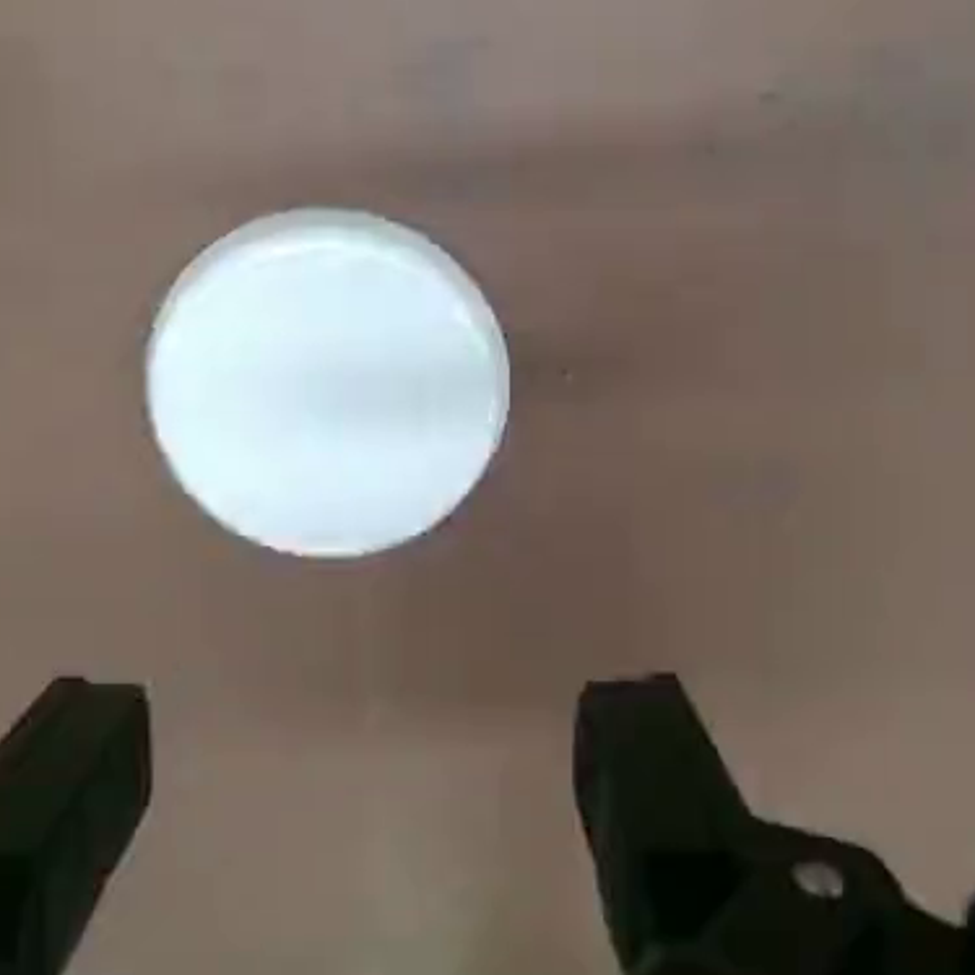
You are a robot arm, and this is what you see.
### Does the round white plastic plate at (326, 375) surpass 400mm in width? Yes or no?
no

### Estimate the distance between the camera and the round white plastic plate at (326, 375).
approximately 486mm

